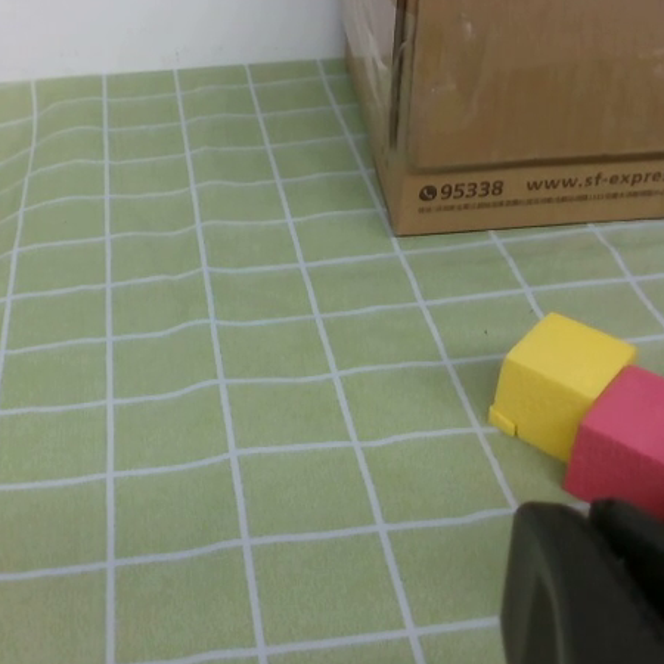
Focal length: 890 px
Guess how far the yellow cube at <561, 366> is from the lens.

The camera is 32.3 centimetres from the yellow cube at <561, 366>.

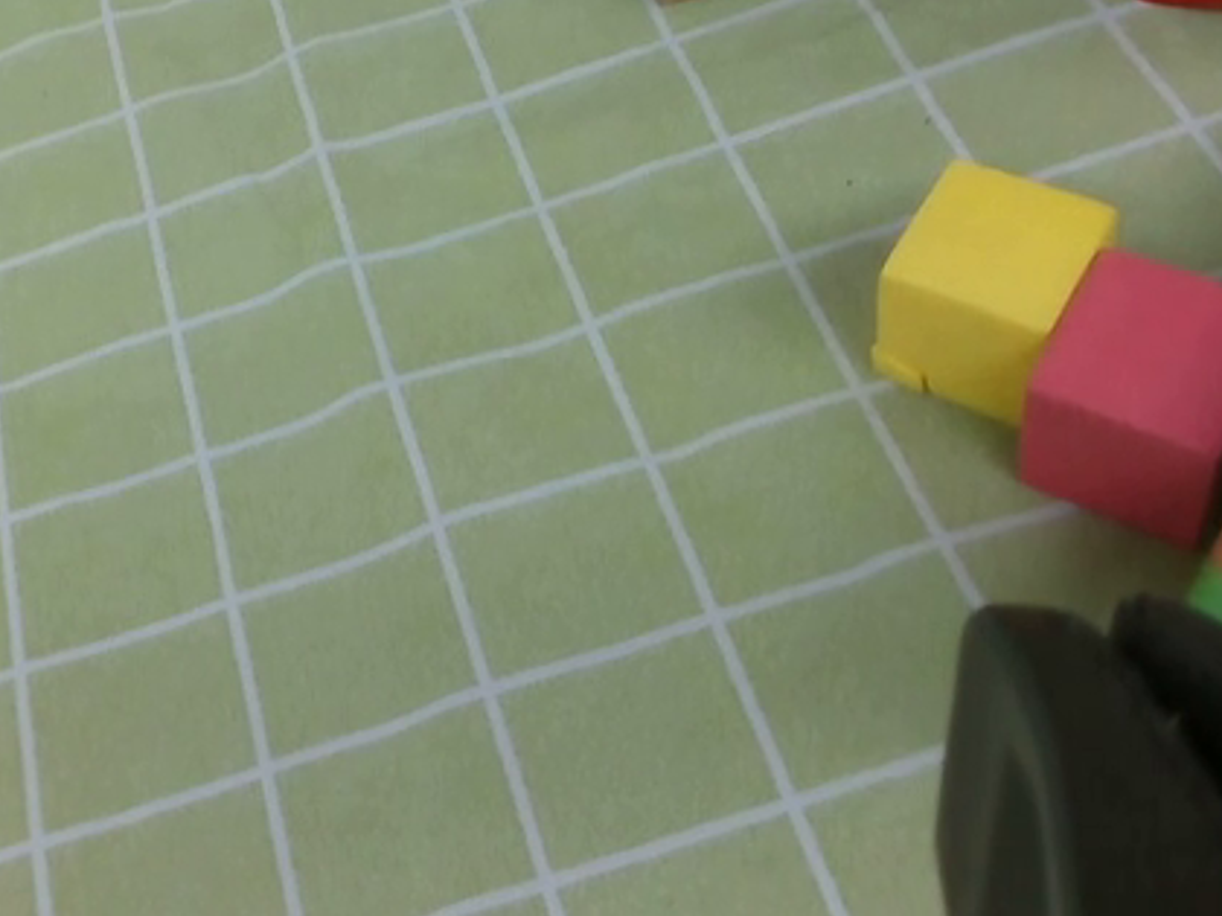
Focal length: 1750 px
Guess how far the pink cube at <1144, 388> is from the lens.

The camera is 33.0 centimetres from the pink cube at <1144, 388>.

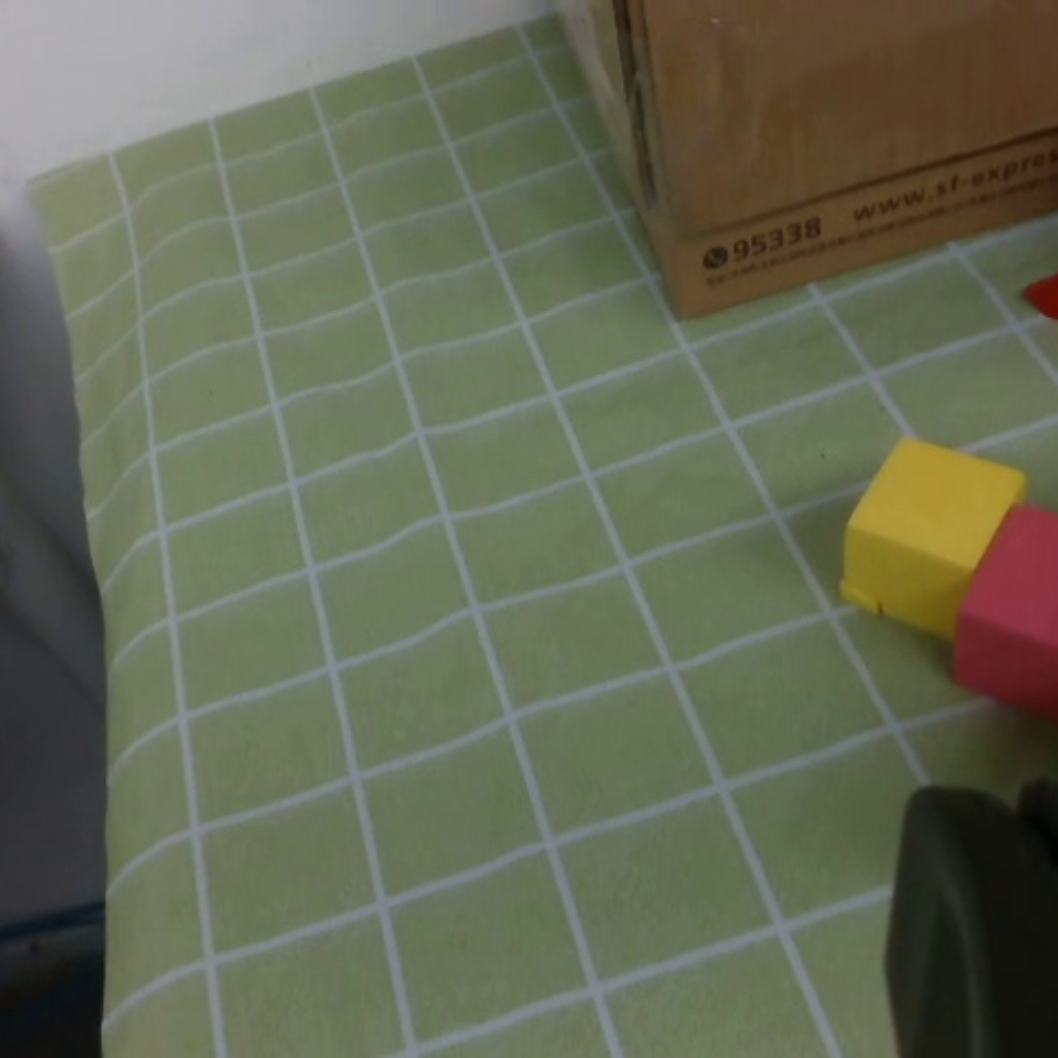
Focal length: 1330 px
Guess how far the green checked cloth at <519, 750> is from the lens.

The camera is 37.4 centimetres from the green checked cloth at <519, 750>.

